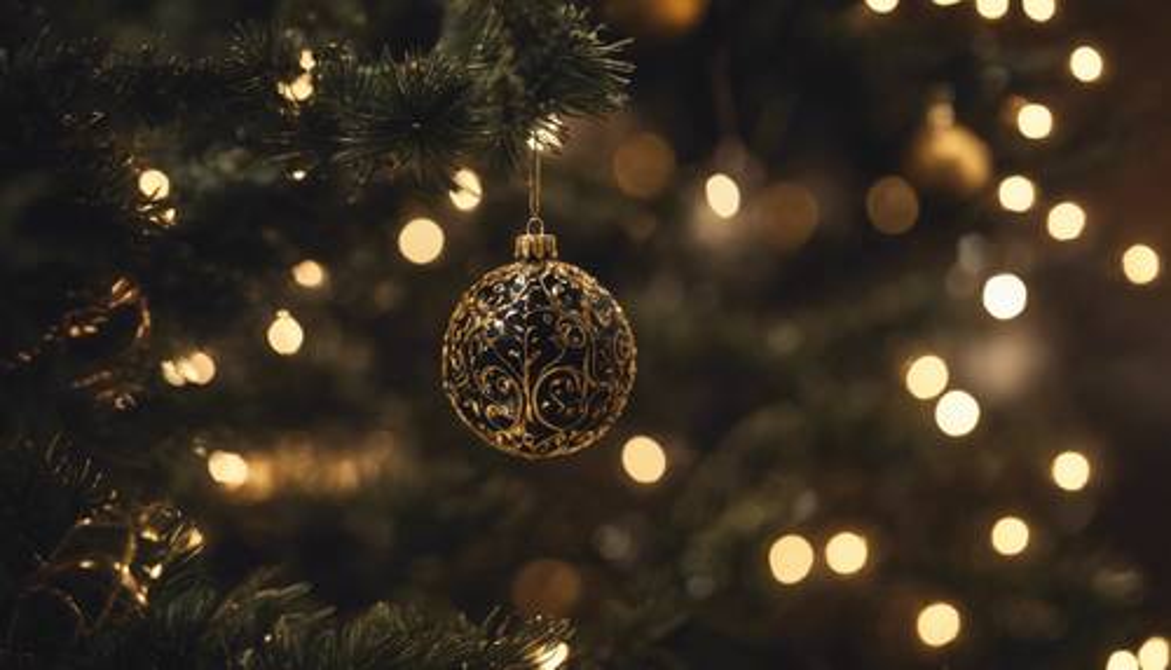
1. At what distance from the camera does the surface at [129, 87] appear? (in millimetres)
The camera is 704 millimeters from the surface at [129, 87].
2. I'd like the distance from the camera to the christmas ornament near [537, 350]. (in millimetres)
Close to 708 millimeters.
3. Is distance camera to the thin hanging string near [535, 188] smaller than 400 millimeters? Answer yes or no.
no
